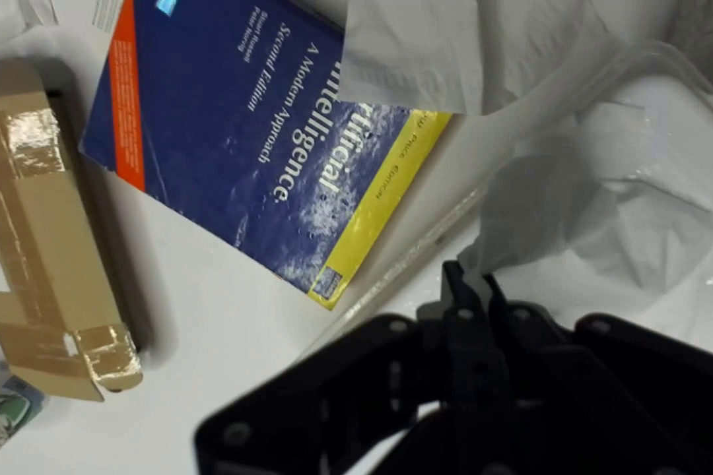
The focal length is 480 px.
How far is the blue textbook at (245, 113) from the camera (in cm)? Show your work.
Real size ~ 23.6 cm
Edges: (115, 31), (394, 207)
Size in pixels = sqrt((394 - 115)**2 + (207 - 31)**2) = 330 px
Distance from the camera = focal length * real size / size in pixels = 480 * 23.6 / 330 = 34.3 cm
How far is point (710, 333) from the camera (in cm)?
24.6
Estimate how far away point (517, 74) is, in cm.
32.8
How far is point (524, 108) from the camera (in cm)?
34.0
